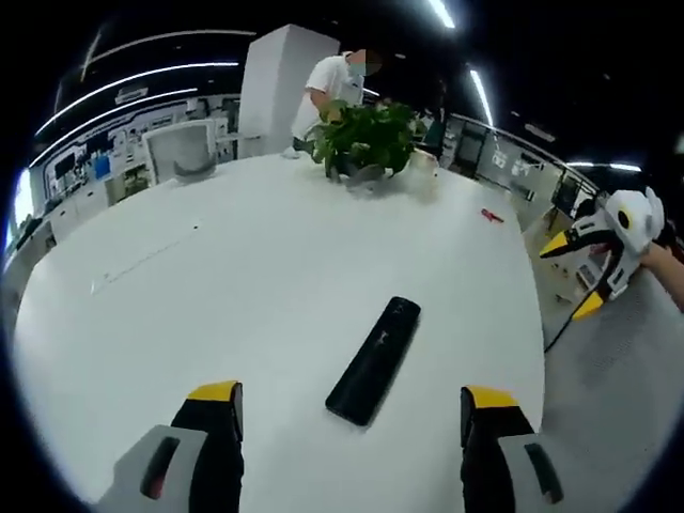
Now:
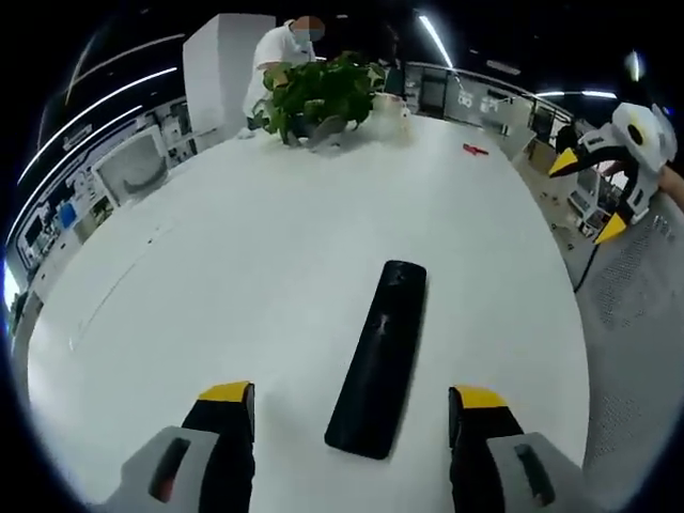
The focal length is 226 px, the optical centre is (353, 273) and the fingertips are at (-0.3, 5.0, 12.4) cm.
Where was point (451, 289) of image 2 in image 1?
[438, 326]
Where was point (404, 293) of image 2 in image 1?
[401, 320]
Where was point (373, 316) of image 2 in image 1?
[376, 331]
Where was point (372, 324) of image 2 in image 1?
[374, 336]
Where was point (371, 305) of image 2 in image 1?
[375, 323]
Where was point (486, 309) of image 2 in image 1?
[462, 347]
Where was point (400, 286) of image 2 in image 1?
[399, 315]
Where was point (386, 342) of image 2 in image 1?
[381, 350]
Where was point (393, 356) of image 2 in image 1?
[385, 360]
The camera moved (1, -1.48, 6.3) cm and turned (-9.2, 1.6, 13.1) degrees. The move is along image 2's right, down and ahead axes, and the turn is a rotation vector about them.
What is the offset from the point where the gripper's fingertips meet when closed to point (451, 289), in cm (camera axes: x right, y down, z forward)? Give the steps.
In image 1: (438, 326)
Lens distortion: too large to triangulate
Depth ≈ 19.1 cm
Right of the camera ≈ 8.8 cm
Down from the camera ≈ 1.4 cm
From the fingertips = (right, down, depth) − fingertips = (8.8, 1.4, 19.1) − (-0.3, 5.0, 12.4) = (9.1, -3.6, 6.7) cm
Between the fingers? no
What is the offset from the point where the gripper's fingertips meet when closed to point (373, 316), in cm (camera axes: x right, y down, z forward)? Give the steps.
In image 1: (376, 331)
Lens distortion: small
Corrected for the turn = (376, 331) rotated by (9.2, -1.6, -13.1) degrees = (377, 288)
Shift in y = 288 − 316 = -28 px
Pixels from centre = 288 − 273 = 15 px
Depth = (focal length × move down − pixels from centre × move ahead) ÷ shift = (226 × (-1.48) − 15 × 6.3) ÷ (-28) = (-334.48 − 94.5) ÷ (-28) = -428.98 ÷ (-28) = 15.3 cm
Right of the camera = (x − centre x) × depth ÷ focal length = (373 − 353) × 15.3 ÷ 226 = 1.4 cm
Down from the camera = (y − centre y) × depth ÷ focal length = (316 − 273) × 15.3 ÷ 226 = 2.9 cm
From the fingertips = (right, down, depth) − fingertips = (1.4, 2.9, 15.3) − (-0.3, 5.0, 12.4) = (1.7, -2.1, 2.9) cm
Between the fingers? no
